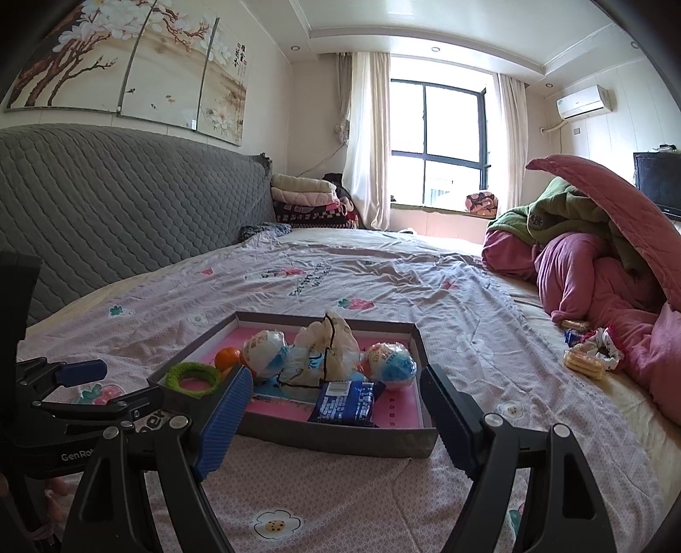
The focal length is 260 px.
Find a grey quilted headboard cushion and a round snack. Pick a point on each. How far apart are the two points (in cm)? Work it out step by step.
Grey quilted headboard cushion: at (161, 214), depth ≈ 81.6 cm
Round snack: at (263, 352), depth ≈ 26.5 cm
Offset across the image ≈ 72.2 cm
Depth offset = 81.6 - 26.5 = 55.1 cm
Distance = sqrt(offset across the image^2 + depth offset^2) = sqrt(72.2^2 + 55.1^2) = 90.8 cm
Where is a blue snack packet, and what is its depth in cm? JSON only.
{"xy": [346, 402], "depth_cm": 22.1}
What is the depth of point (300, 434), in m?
0.199
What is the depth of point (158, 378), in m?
0.243
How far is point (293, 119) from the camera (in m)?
2.503
